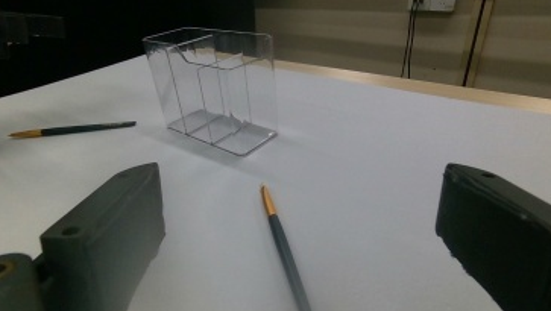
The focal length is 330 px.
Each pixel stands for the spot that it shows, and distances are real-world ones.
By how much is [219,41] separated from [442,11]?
50.54 inches

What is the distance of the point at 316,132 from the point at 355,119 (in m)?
0.053

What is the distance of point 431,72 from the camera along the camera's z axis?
1436 mm

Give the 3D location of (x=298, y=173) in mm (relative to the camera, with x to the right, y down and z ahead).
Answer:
(19, 16, 284)

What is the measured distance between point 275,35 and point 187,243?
5.564 feet

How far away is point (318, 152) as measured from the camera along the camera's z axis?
312mm

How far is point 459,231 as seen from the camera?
8.3cm

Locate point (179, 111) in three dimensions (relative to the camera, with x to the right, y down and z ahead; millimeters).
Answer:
(-100, -46, 345)

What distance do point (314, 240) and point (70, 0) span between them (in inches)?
38.66

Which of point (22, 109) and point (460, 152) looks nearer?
point (460, 152)

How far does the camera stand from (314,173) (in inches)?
11.12

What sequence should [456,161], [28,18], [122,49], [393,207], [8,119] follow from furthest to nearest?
[122,49], [8,119], [28,18], [456,161], [393,207]

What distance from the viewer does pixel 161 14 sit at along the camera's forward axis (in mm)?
1087

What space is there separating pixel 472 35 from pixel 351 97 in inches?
46.53

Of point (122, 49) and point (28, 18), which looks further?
point (122, 49)

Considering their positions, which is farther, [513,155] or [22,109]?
[22,109]

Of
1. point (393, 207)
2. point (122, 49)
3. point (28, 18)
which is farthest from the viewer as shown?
point (122, 49)

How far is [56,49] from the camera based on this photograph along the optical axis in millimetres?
861

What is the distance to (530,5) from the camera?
1193 millimetres

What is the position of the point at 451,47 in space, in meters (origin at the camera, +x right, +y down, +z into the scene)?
(0.721, -0.441, 1.355)

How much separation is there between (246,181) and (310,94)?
19.9 centimetres

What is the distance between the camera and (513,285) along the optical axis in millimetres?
68

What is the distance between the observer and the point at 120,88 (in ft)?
1.699
